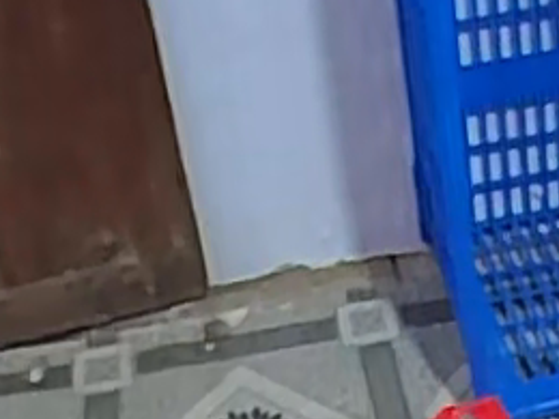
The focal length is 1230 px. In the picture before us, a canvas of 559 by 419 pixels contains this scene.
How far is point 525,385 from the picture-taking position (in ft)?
5.018

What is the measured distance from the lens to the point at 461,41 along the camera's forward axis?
1.761m

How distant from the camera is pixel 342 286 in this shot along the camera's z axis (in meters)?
1.771

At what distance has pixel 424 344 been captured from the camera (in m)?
1.663

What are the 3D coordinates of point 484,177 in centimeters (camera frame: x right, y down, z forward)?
(30.5, -4.8, 181.9)

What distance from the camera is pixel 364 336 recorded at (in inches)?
66.21

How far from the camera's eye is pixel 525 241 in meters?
1.808

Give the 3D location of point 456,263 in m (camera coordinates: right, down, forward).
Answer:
(0.254, 0.076, 1.752)

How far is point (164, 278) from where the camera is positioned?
5.814ft

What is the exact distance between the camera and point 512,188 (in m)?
1.833

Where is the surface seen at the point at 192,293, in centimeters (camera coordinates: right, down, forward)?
(-12.4, 12.2, 181.0)

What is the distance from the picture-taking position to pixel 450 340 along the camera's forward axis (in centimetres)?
166.5
